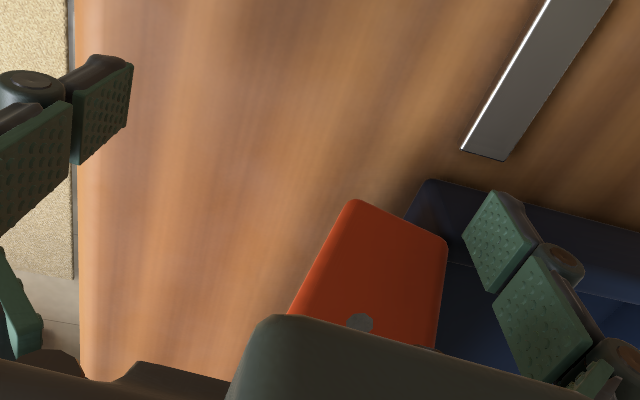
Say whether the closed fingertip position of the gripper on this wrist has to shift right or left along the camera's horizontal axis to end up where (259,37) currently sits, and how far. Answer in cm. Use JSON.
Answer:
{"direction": "left", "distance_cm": 2.4}

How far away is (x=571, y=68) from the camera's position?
20.4cm

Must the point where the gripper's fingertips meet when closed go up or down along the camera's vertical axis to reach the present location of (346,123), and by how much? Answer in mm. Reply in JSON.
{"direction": "up", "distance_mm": 21}

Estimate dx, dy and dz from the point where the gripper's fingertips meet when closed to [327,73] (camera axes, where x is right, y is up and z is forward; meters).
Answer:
(0.006, 0.041, 0.033)

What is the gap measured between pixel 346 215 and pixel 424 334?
0.059 metres

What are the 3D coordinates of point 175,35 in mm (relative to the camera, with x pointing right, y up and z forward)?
(-62, 70, 193)

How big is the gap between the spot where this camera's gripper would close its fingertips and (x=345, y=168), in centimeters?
6.7

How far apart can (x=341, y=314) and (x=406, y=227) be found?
2.45 inches

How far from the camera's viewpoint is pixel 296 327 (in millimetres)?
33

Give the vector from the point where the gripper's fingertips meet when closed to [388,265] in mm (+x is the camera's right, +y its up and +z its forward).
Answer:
(28, -41, 0)

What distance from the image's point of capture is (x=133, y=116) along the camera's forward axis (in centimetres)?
21.7

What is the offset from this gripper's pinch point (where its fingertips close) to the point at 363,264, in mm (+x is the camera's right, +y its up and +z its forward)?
(18, -40, -4)

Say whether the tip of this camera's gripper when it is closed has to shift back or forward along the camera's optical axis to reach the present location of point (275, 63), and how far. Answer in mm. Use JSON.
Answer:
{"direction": "forward", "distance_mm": 30}

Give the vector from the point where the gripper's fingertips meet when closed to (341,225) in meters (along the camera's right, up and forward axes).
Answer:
(0.011, -0.026, 0.011)

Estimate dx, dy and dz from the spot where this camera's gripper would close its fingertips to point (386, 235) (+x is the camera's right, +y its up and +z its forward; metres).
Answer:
(0.030, -0.031, 0.014)

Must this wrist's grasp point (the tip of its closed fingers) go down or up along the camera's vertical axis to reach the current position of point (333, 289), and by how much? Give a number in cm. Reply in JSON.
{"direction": "down", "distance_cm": 4.6}

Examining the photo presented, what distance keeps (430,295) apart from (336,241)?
0.040m

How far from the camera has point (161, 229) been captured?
26.1cm

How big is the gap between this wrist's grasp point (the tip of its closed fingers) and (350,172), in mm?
69

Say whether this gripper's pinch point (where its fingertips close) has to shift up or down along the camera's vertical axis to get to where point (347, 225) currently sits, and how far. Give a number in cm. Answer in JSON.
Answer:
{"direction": "down", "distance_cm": 2.6}
